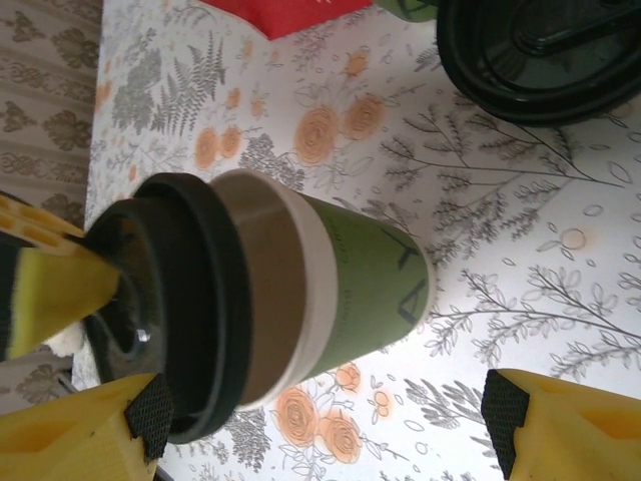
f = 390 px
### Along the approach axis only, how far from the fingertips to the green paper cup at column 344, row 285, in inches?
1.7

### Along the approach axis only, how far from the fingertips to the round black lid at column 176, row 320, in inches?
0.5

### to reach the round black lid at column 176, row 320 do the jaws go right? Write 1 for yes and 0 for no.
0

